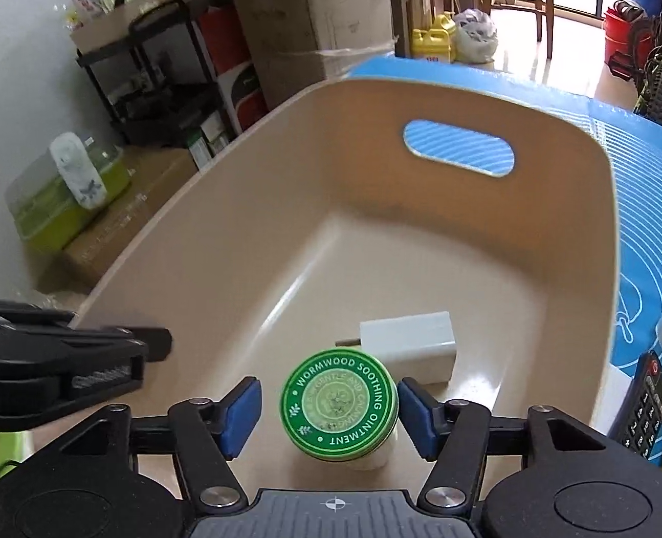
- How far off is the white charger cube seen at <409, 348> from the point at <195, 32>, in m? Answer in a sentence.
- The 3D distance between the point at <195, 32> and the white charger cube seen at <409, 348> comes to 0.988m.
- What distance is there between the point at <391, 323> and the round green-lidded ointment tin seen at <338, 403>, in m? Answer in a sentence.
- The actual distance between the point at <391, 323> and the round green-lidded ointment tin seen at <338, 403> is close to 0.068m.
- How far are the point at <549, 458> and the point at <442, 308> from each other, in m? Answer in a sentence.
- Going straight from the point at <549, 458> to the point at <442, 308> covers 0.195m.
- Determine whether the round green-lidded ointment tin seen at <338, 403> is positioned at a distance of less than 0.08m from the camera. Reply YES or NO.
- NO
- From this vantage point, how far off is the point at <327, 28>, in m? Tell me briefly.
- The camera is separated from the point at <327, 28> by 0.801m.
